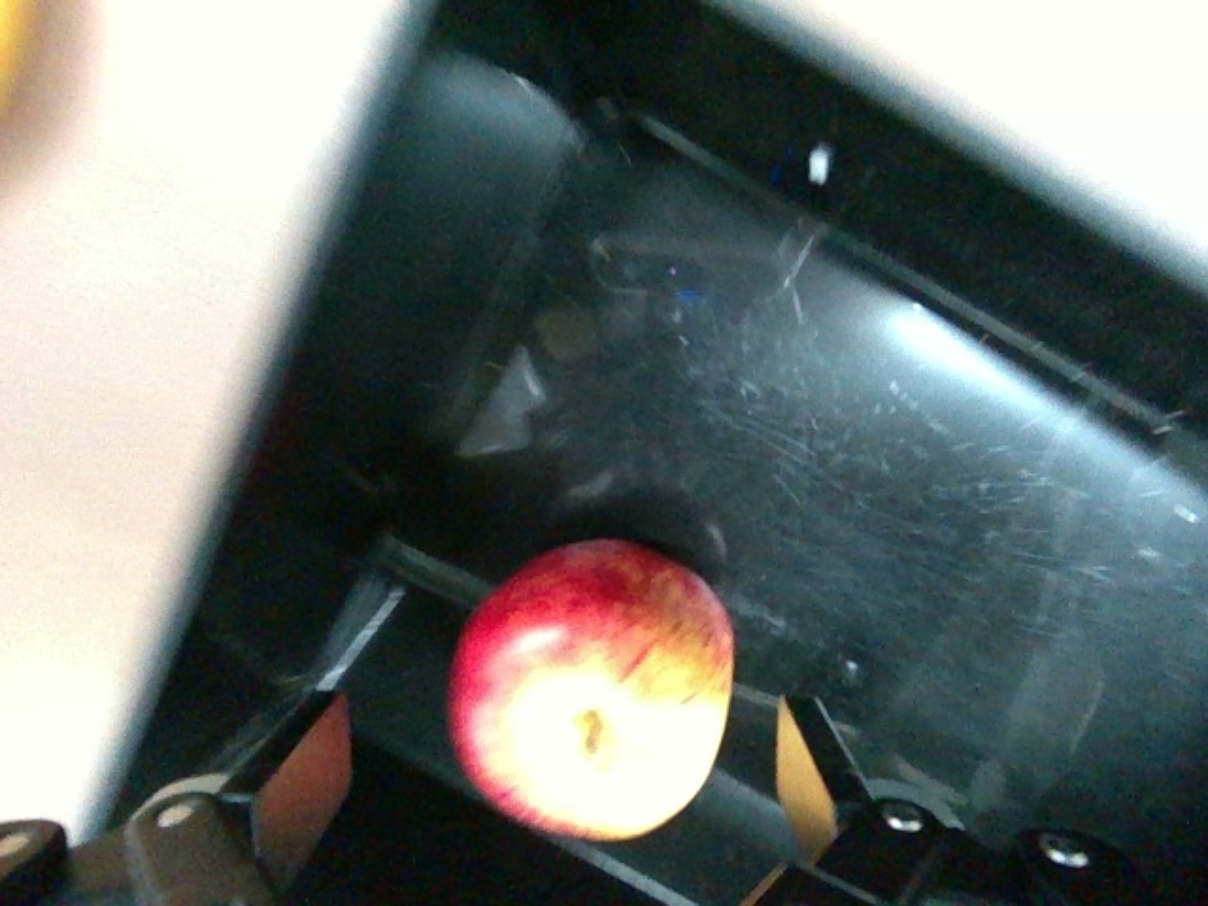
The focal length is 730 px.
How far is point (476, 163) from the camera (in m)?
0.15
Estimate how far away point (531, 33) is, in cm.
14.0
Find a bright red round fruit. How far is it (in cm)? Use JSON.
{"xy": [593, 669], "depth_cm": 16.9}
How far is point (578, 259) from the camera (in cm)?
20.7
